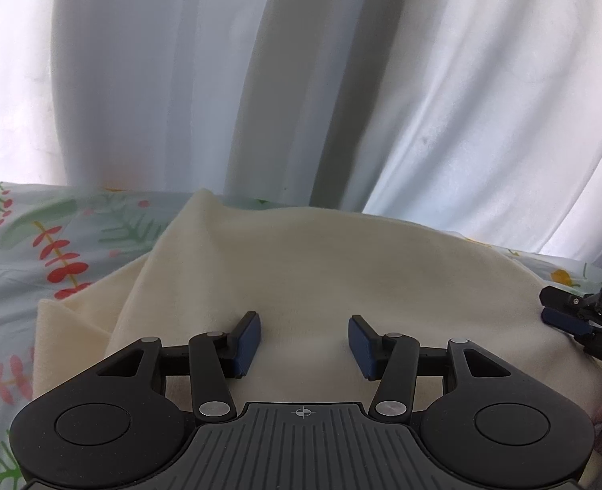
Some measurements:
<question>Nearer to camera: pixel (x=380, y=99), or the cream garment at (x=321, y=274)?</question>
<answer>the cream garment at (x=321, y=274)</answer>
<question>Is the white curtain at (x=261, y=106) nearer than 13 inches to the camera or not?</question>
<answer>yes</answer>
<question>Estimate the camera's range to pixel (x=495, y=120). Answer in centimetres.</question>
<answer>25 centimetres</answer>
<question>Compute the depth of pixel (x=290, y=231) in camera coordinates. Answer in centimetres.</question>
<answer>22 centimetres</answer>
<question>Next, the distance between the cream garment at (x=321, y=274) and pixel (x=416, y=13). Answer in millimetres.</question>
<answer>232 millimetres</answer>
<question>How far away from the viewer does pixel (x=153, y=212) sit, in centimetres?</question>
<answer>22 centimetres</answer>
